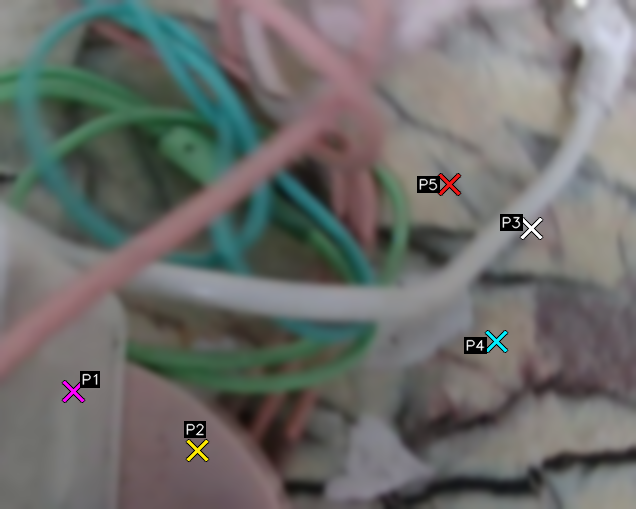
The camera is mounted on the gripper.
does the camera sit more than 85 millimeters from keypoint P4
yes
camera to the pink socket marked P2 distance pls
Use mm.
105 millimeters
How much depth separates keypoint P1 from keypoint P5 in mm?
88 millimeters
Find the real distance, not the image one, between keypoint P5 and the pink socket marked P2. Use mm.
100 millimeters
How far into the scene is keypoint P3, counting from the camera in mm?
175 millimeters
